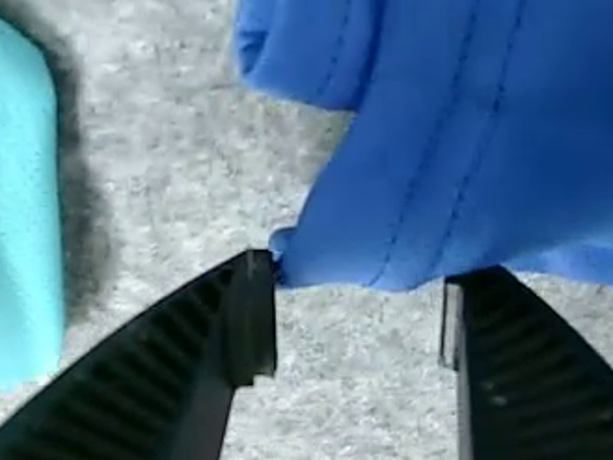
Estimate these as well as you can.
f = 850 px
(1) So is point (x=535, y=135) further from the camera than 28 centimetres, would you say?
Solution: no
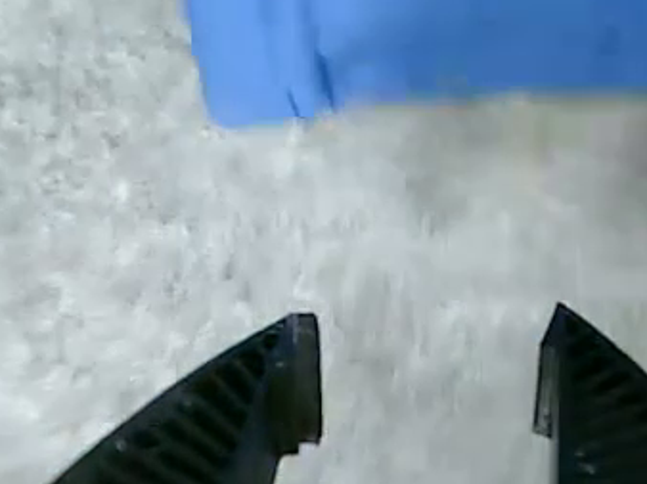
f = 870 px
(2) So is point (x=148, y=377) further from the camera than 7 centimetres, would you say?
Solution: yes
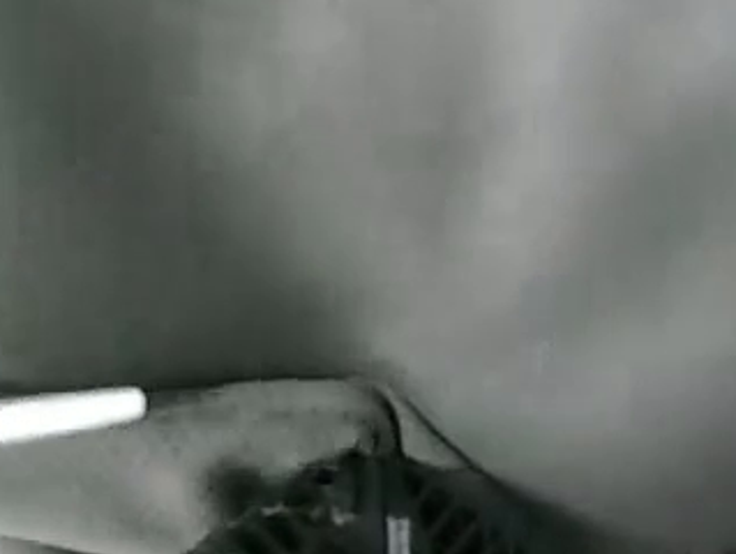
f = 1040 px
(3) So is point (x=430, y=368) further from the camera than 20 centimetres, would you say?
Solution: no
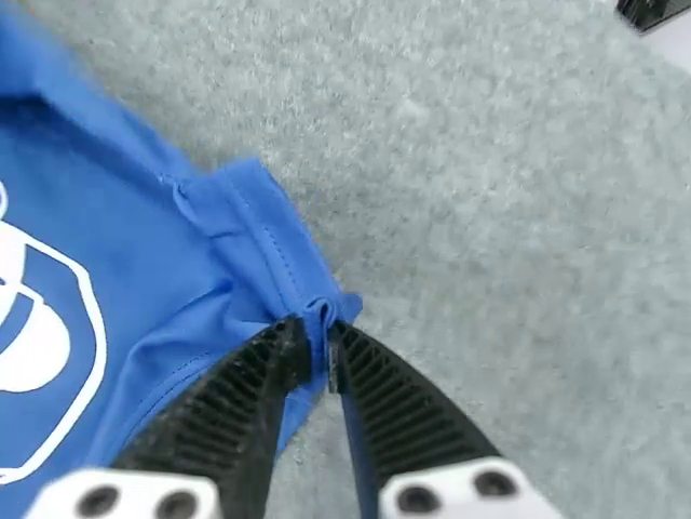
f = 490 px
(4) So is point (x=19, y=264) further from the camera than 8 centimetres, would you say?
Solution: yes
